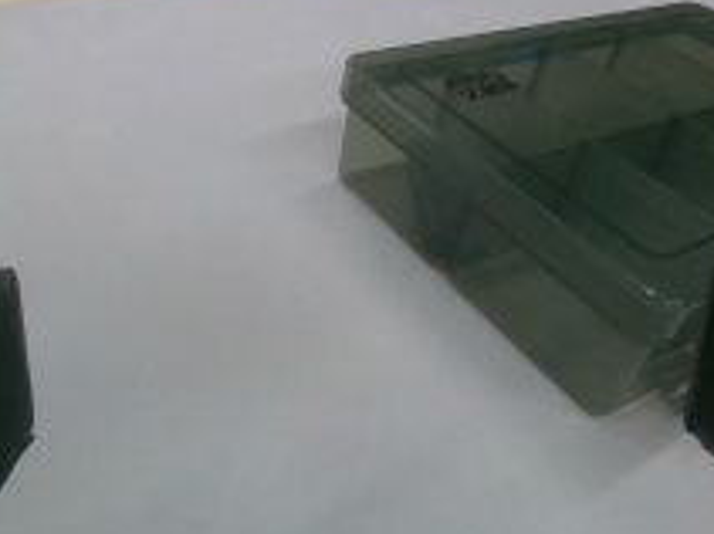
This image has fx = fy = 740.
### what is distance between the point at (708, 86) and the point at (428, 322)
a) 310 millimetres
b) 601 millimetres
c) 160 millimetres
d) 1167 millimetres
c)

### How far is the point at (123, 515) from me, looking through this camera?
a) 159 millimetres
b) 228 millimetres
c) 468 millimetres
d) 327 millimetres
a)

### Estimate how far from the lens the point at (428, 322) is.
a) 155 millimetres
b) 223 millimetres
b)

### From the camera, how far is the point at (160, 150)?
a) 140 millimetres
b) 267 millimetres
b)

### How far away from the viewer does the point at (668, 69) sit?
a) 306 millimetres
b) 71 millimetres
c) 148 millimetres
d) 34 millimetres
a)

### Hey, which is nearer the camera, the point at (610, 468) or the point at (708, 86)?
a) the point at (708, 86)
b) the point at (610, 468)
b)

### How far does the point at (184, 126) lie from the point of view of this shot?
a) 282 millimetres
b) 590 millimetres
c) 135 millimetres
a)

